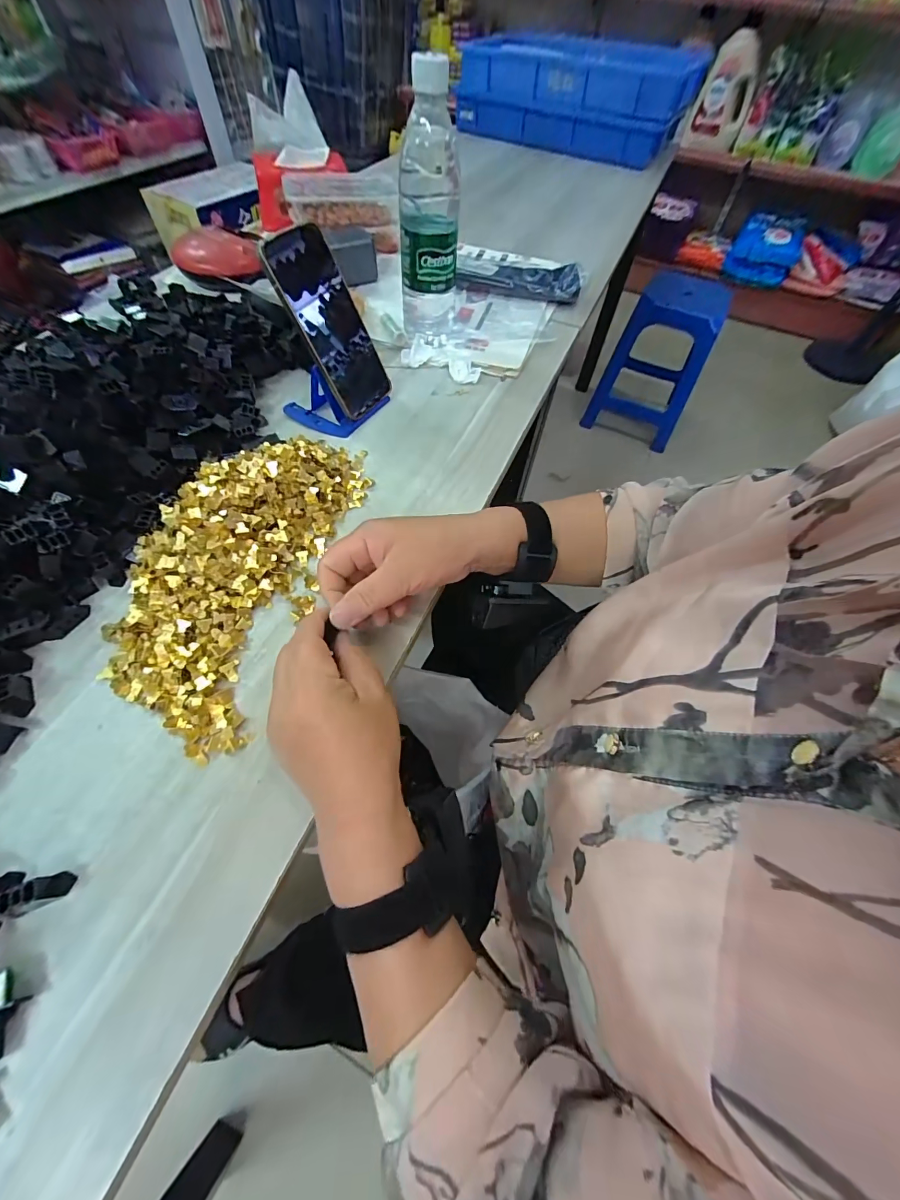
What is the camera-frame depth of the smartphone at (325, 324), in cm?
41.1
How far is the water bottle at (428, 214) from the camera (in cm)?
45.0
